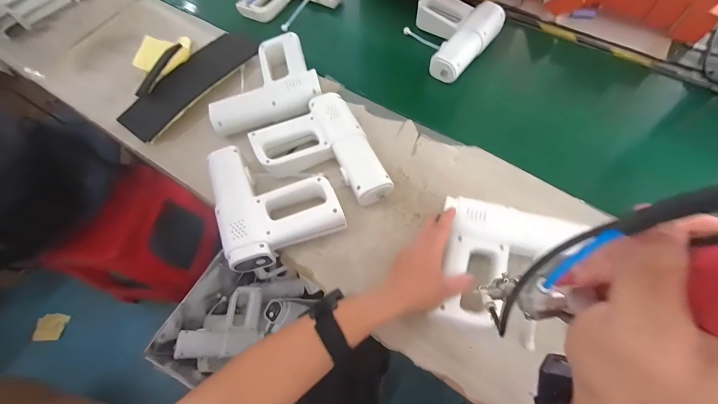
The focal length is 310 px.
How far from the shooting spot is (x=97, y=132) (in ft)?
2.764

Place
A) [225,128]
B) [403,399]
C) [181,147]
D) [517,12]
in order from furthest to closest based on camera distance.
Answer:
[403,399] > [517,12] > [181,147] > [225,128]

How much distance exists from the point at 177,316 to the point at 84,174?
40.8 centimetres

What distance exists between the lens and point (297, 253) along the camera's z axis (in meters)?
0.496

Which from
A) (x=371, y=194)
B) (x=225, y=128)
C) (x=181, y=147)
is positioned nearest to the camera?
(x=371, y=194)

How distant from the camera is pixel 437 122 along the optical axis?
2.785ft

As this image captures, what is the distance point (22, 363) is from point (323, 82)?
1456 mm

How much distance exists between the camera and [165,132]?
61.1 cm

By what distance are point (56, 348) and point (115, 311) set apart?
211 millimetres

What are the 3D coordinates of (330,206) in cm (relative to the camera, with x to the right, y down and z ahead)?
(-4.3, 0.6, 47.2)

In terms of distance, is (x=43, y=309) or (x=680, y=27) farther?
(x=43, y=309)

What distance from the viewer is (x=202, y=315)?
0.896 meters

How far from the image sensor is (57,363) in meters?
1.158

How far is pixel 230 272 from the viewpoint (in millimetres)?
951

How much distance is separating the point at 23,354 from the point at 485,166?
64.47 inches

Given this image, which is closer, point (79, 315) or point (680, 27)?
point (680, 27)

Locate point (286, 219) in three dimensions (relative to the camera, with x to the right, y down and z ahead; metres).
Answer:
(-0.112, 0.027, 0.481)

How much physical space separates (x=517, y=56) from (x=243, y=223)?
0.761 m

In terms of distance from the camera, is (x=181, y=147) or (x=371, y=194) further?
(x=181, y=147)

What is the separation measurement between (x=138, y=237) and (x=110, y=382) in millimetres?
776

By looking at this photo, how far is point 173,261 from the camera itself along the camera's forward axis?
1.027m

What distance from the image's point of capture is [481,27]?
2.147 ft

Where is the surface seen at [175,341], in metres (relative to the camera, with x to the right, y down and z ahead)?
(-0.476, 0.361, 0.814)
